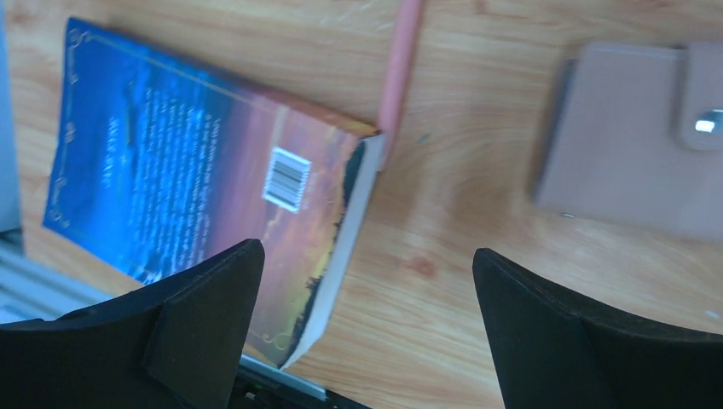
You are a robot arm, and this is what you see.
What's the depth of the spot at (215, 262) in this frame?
4.5 inches.
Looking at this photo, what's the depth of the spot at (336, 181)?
7.3 inches.
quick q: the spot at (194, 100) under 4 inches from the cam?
No.
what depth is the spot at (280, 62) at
8.5 inches.
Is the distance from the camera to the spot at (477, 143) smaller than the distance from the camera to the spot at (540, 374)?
No.
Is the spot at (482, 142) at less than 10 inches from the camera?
Yes.
